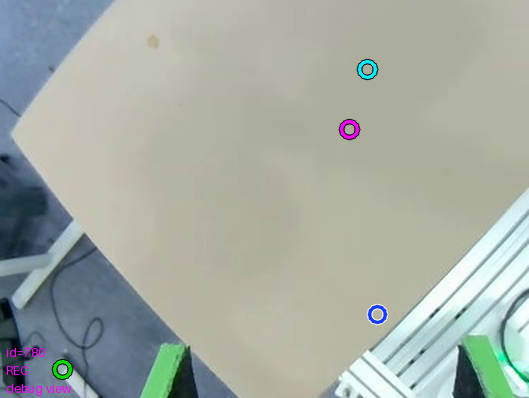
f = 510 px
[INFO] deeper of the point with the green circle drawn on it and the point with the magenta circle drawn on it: The point with the green circle drawn on it.
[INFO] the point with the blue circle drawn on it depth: 60.8 cm.
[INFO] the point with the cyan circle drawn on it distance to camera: 62.0 cm.
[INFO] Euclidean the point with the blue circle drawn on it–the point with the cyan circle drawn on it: 30.8 cm.
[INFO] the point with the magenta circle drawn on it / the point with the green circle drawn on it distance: 150.3 cm.
